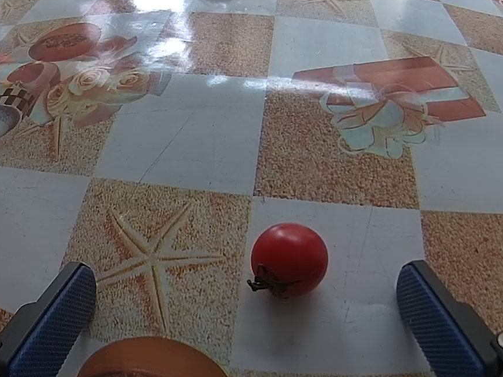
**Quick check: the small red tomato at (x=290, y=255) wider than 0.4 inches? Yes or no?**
yes

